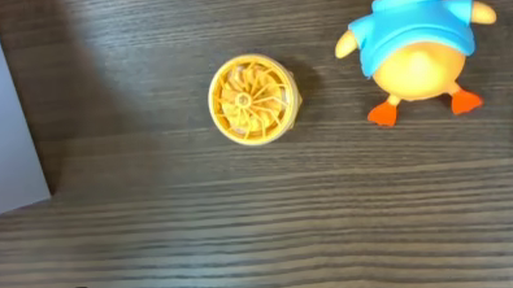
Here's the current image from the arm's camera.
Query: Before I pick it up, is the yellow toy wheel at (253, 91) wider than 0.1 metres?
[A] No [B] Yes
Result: [A]
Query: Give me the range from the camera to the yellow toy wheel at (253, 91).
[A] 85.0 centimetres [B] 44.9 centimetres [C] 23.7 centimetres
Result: [C]
